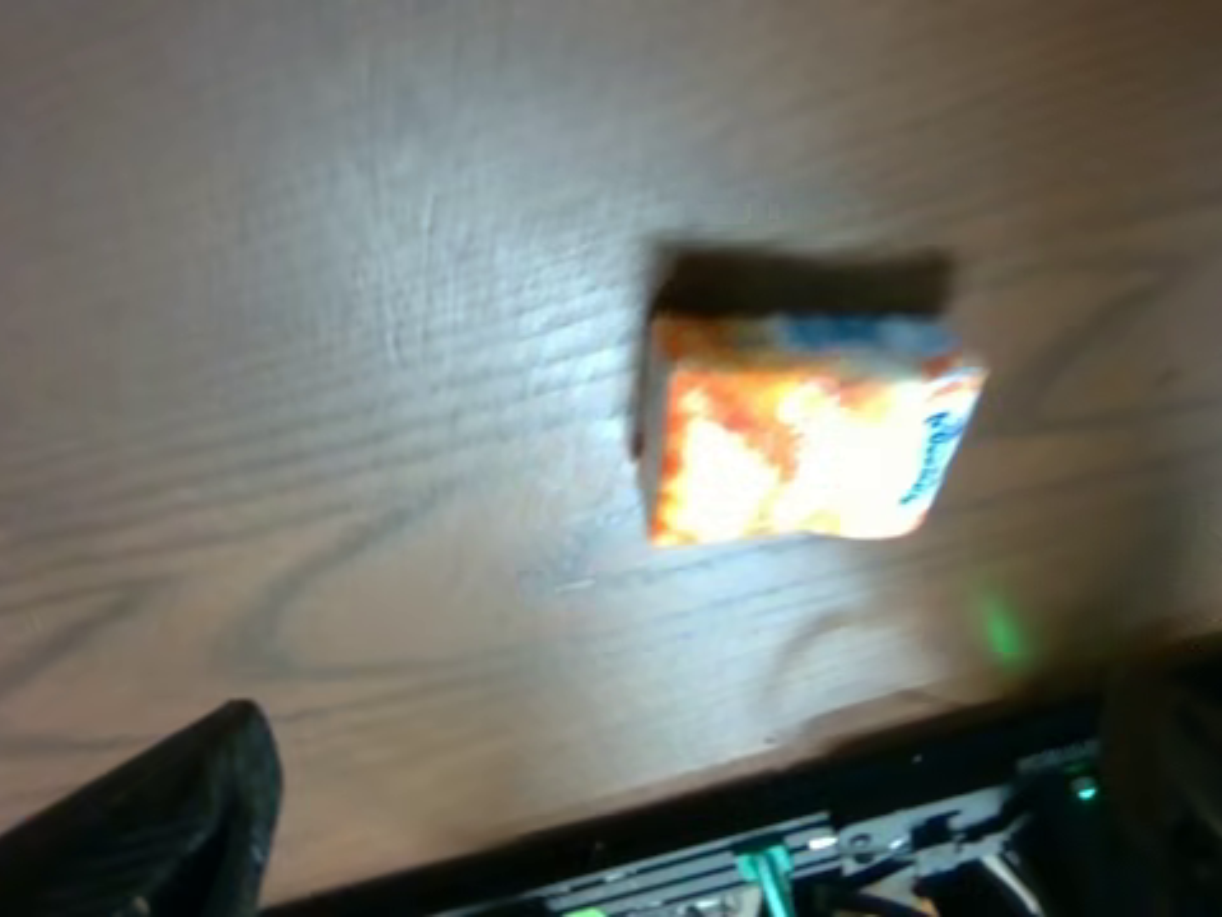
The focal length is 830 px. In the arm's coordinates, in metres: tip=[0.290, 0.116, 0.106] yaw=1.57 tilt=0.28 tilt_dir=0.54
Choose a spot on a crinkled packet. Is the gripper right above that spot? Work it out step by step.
Crinkled packet: at (805, 408)
Going straight down, the gripper lands at: (594, 282)
Error right in the picture ~ 0.045 m
Error up in the picture ~ -0.022 m
Picture right, in the arm's axes = (cos(yaw), sin(yaw)) = (cos(1.57), sin(1.57)) = (0.001, 1.000)
Picture up, in the arm's axes = (-sin(yaw), cos(yaw)) = (-1.000, 0.001)
Move = error right * picture right + error up * picture up = 0.045 * (0.001, 1.000) + (-0.022) * (-1.000, 0.001) = (0.022, 0.045) m
Target = tip + move = (0.290, 0.116) + (0.022, 0.045) = (0.312, 0.161) m
Length of the move = sqrt(0.022**2 + 0.045**2) = 0.050 m
Lined up (within 0.02 m)? 0.050 >= 0.02, so no
